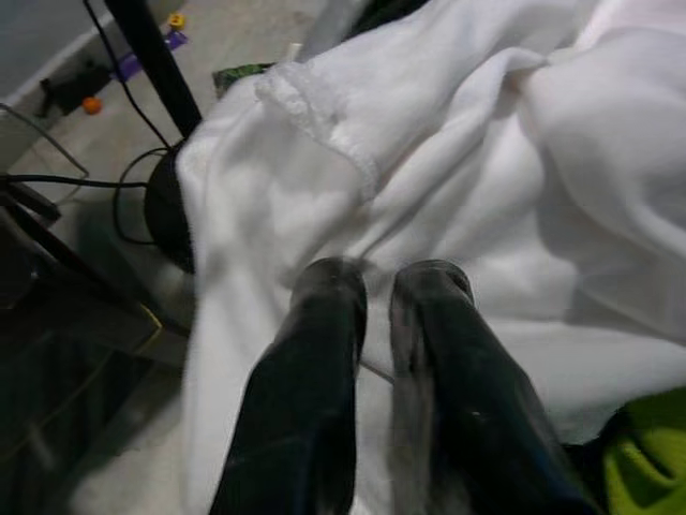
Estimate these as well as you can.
How far off is pixel (505, 282) from whoever took this picture?
4.3 inches
Between pixel (409, 203) and pixel (628, 184), how far is it?
1.8 inches
Check: pixel (409, 203) nearer than 7 inches to camera?
Yes
Which of these is closer to the viewer: pixel (628, 184) or pixel (244, 168)?
Pixel (628, 184)
please estimate depth for pixel (446, 273)
3.4 inches
Along the viewing direction, how far away is pixel (572, 170)?
3.9 inches
Range to pixel (397, 237)?
4.1 inches
